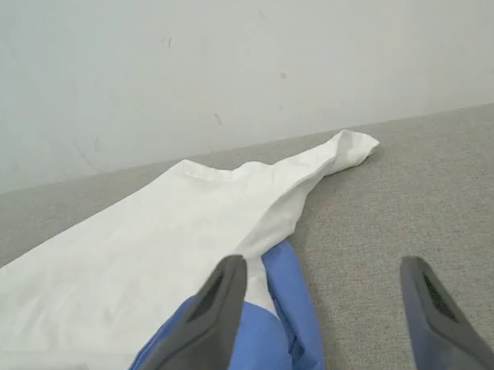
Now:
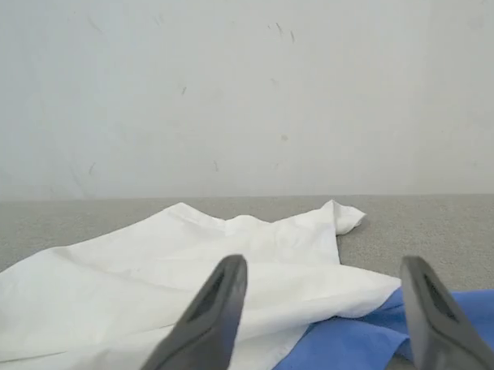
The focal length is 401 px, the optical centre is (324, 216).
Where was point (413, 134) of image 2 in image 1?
[420, 47]
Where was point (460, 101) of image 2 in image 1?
out of view
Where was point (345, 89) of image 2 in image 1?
[338, 9]
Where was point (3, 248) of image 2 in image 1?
[19, 234]
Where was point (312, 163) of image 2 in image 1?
[316, 98]
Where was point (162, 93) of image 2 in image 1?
[146, 50]
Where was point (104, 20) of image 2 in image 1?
out of view
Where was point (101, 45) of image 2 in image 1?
[73, 9]
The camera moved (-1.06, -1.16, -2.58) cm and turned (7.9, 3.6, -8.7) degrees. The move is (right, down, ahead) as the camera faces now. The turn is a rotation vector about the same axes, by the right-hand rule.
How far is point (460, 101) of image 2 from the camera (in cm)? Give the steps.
Same point in image 1: out of view, so can't triangulate
Estimated depth ≈ 61.3 cm
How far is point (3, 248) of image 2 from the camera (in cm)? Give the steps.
Same point in image 1: (19, 234)
Lens distortion: too large to triangulate
Estimated depth ≈ 43.2 cm
